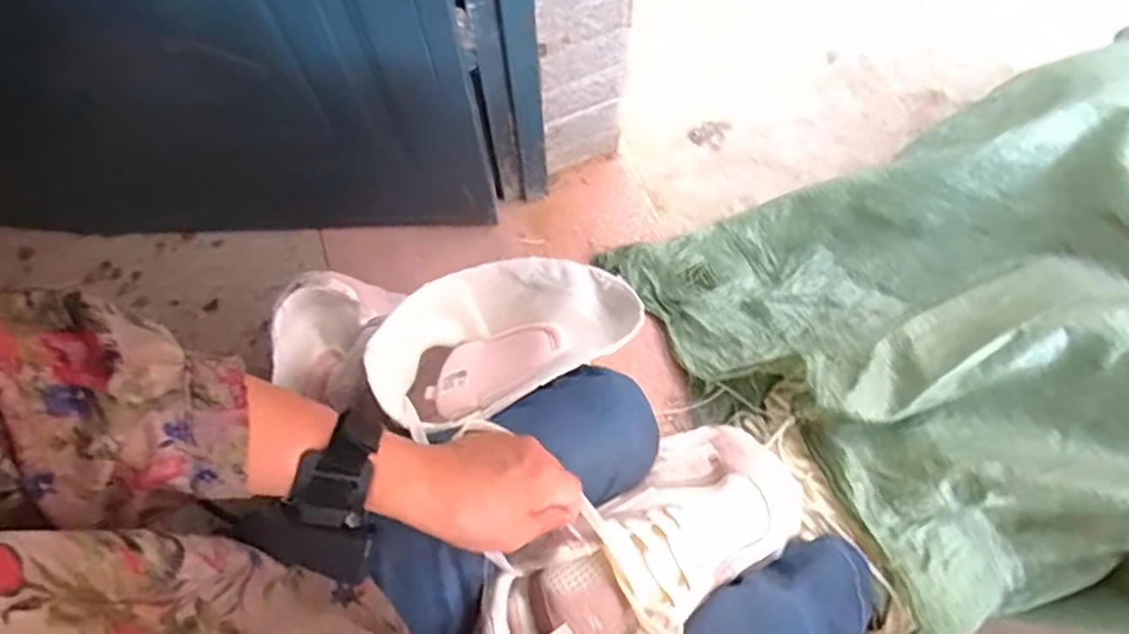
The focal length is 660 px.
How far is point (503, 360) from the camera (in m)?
0.511
